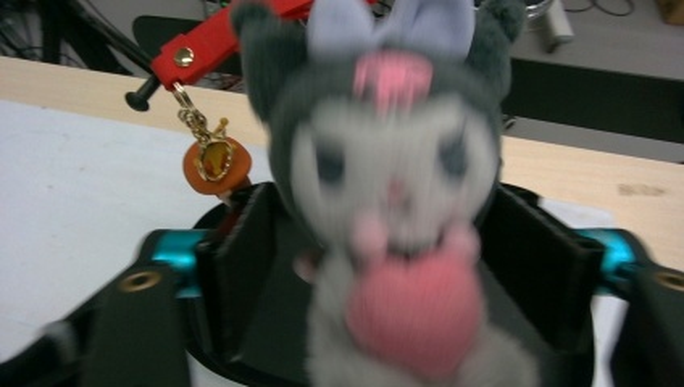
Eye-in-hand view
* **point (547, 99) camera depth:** 12.9 cm.
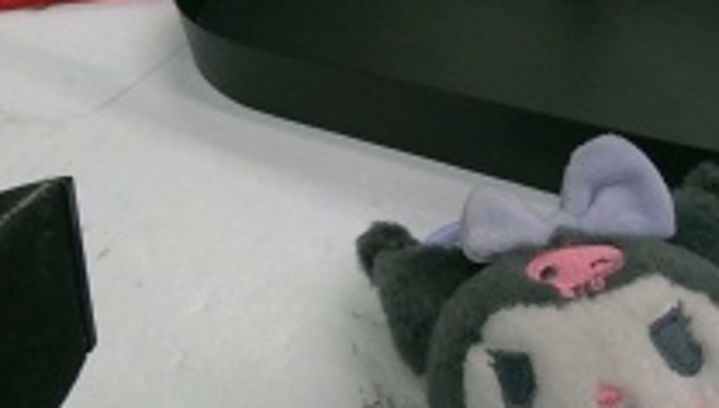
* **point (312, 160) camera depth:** 25.2 cm.
